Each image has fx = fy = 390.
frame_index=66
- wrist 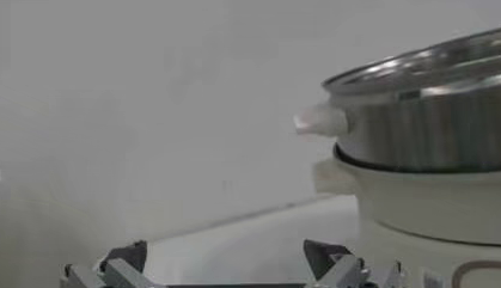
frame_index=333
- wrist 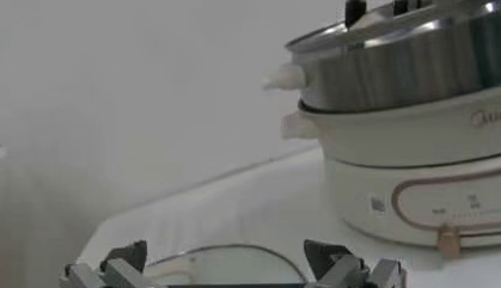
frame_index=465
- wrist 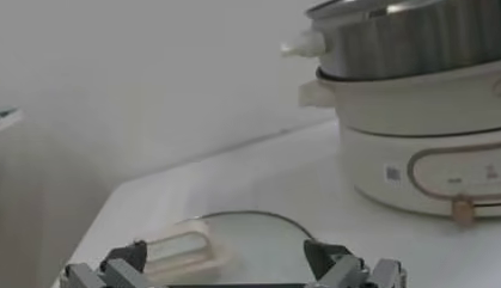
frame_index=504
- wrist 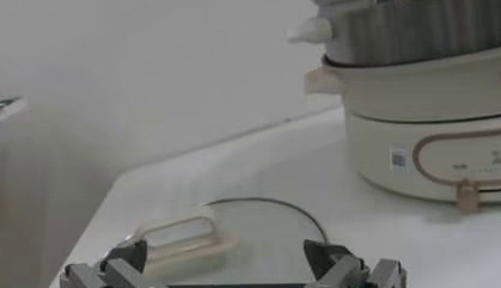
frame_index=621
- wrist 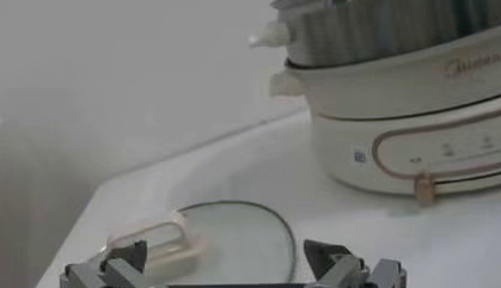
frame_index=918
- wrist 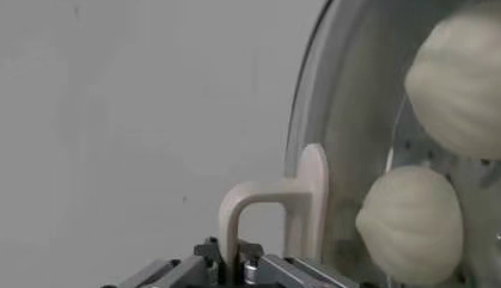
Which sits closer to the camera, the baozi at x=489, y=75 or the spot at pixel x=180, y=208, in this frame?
Pretty sure it's the baozi at x=489, y=75.

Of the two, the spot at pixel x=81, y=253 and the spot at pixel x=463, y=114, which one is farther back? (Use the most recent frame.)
Probably the spot at pixel x=81, y=253.

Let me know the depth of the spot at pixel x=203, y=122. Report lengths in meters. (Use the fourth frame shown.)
Roughly 0.783m from the viewpoint.

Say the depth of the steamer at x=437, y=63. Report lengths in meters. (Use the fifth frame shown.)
Roughly 0.339m from the viewpoint.

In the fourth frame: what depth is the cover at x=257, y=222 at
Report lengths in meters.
0.465m.

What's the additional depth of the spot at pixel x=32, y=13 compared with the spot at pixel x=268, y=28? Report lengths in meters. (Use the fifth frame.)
The spot at pixel x=32, y=13 is farther by 0.247m.

